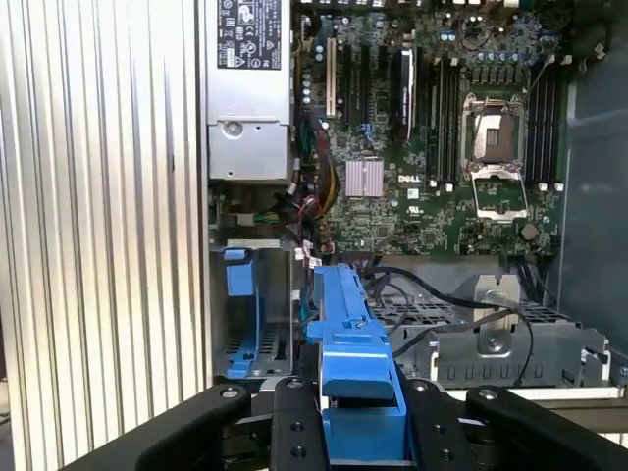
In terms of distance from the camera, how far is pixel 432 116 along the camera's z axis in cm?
45.2

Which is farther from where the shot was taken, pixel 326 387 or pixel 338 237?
pixel 338 237

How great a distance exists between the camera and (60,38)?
452mm

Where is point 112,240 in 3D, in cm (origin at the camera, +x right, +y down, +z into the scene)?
(-25.8, 0.4, 48.4)

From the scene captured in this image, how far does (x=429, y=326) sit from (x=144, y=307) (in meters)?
0.354

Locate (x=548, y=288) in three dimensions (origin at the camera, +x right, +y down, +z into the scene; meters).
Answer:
(0.306, 0.067, 0.502)

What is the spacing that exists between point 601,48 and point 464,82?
0.460ft

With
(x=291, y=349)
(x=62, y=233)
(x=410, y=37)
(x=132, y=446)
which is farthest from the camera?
(x=62, y=233)

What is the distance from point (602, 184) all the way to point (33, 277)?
0.685 meters

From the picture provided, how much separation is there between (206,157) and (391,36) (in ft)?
0.932

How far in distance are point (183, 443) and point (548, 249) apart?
516 millimetres

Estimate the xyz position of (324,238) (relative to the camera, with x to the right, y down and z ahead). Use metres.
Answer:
(0.010, 0.001, 0.468)

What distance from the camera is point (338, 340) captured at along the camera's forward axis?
11.7 cm

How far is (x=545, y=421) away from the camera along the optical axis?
0.291 ft

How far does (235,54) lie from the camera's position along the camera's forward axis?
0.993 ft

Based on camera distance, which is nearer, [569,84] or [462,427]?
[462,427]

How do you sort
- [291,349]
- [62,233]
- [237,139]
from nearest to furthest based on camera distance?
[237,139]
[291,349]
[62,233]

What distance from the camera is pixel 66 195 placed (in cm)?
47.6

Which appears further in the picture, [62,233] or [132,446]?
[62,233]

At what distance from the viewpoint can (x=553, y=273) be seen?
0.491 meters

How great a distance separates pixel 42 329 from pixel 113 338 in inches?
3.54

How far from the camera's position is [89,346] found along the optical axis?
0.493 metres

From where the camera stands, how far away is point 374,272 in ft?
1.569
